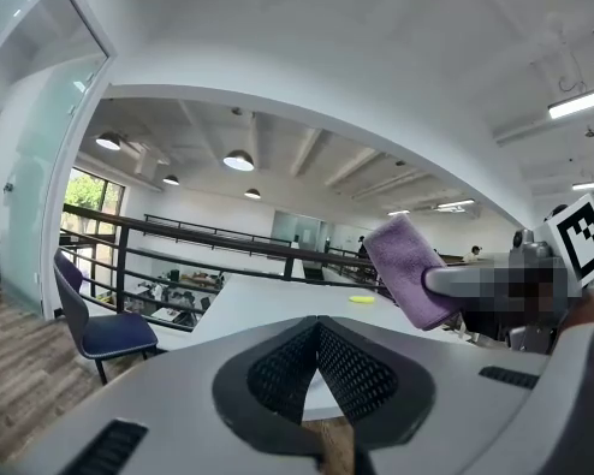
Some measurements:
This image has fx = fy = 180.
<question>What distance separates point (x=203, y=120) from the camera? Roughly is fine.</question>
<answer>3.9 m</answer>
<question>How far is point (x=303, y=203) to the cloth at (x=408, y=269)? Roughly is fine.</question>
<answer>7.1 m</answer>
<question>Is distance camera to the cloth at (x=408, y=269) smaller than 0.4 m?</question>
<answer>yes</answer>
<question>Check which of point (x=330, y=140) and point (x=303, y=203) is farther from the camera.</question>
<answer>point (x=303, y=203)</answer>
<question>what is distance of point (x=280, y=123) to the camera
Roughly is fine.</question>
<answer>4.0 m</answer>
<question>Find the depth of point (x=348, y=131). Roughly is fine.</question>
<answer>1.6 m</answer>
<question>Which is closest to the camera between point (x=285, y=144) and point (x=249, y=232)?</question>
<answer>point (x=285, y=144)</answer>
